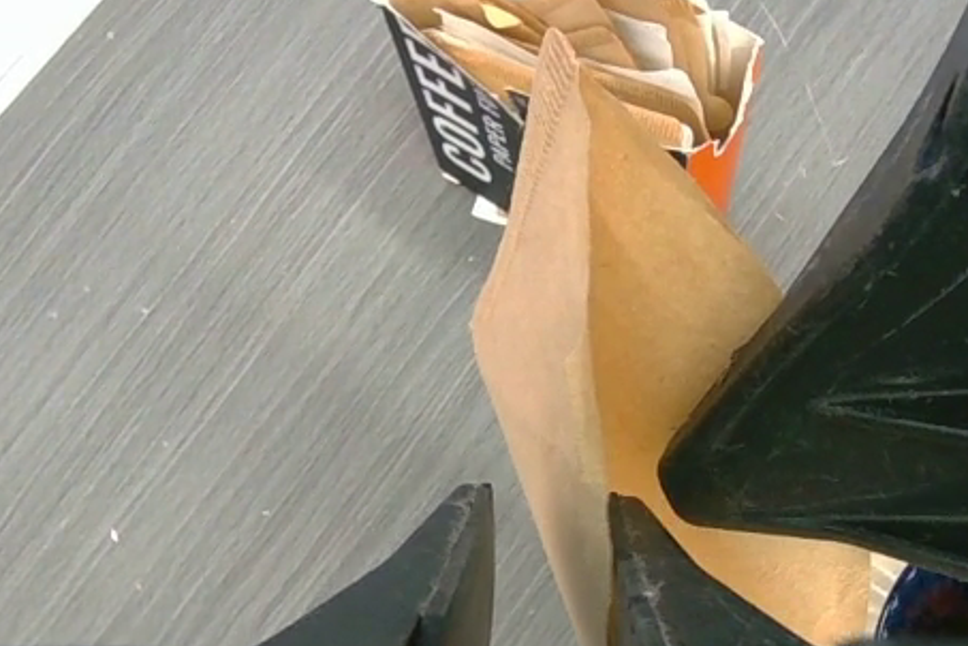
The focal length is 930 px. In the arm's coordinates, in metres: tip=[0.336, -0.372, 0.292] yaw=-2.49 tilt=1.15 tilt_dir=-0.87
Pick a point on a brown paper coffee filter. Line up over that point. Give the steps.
Brown paper coffee filter: pixel (625, 296)
Spot straight below the gripper: (544, 507)
Gap right in the image ≈ 0.014 m
Gap up in the image ≈ 0.025 m
Image right, in the arm's axes = (cos(yaw), sin(yaw)) = (cos(-2.49), sin(-2.49)) = (-0.795, -0.606)
Image up, in the arm's axes = (-sin(yaw), cos(yaw)) = (0.606, -0.795)
Move = gap right × image right + gap up × image up = 0.014 × (-0.795, -0.606) + 0.025 × (0.606, -0.795) = (0.004, -0.028) m
Goal = tip + move = (0.336, -0.372) + (0.004, -0.028) = (0.340, -0.400) m
Distance to move = √(0.004² + (-0.028)²) = 0.028 m
Lined up before moving (within 0.02 m)? 0.028 ≥ 0.02, so no
